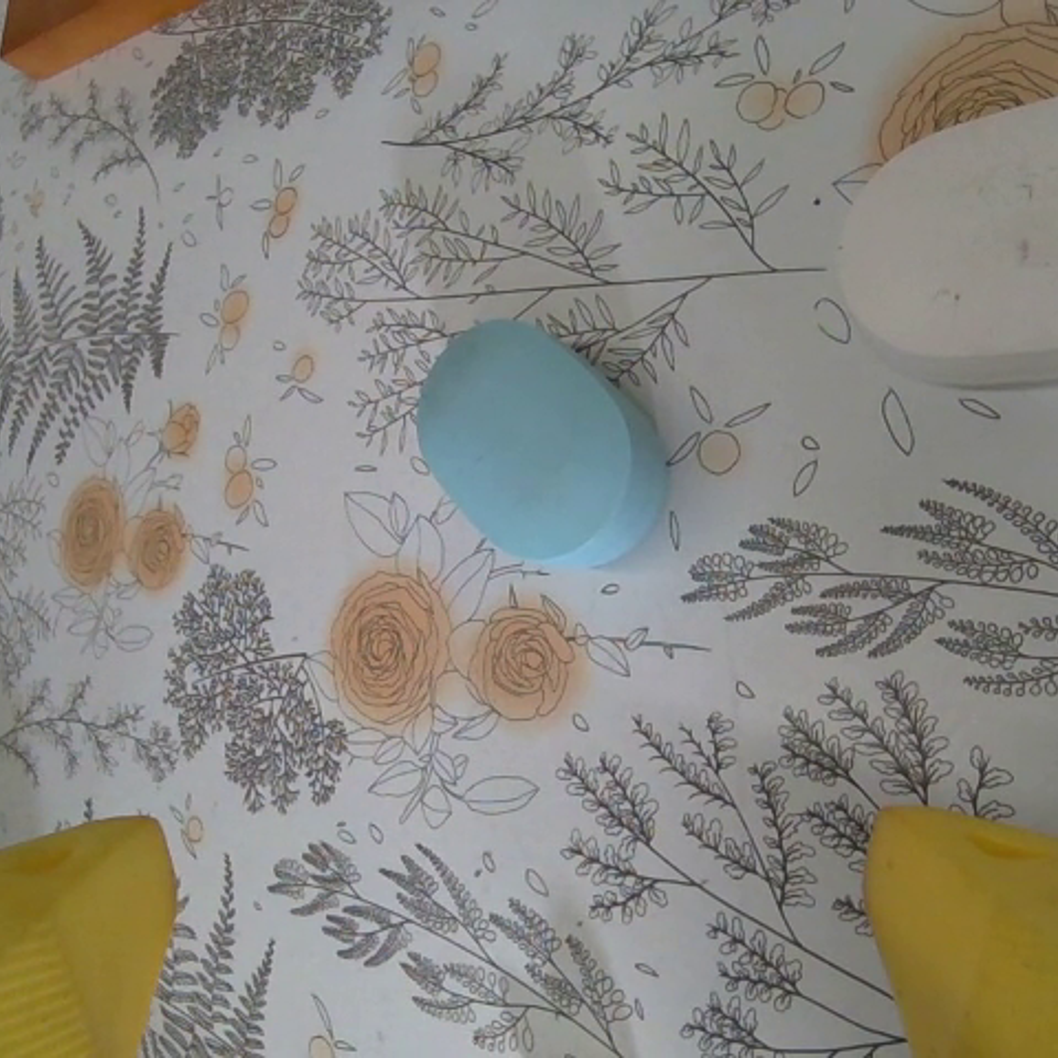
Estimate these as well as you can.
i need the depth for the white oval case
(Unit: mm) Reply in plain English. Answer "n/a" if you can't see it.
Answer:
129 millimetres from the camera.
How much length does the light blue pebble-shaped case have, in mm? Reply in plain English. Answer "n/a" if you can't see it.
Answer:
around 61 millimetres
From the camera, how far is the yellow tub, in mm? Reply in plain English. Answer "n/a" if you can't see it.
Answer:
n/a
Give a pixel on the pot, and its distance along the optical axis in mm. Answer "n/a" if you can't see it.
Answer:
n/a
